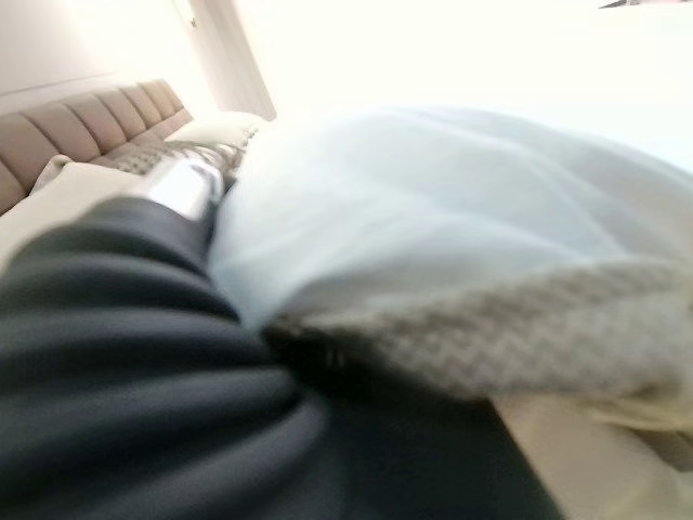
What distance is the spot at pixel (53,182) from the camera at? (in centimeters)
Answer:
85.7 centimeters
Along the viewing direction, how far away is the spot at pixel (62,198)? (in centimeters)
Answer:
79.4 centimeters
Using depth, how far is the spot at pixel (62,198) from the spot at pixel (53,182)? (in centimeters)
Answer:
11.0 centimeters
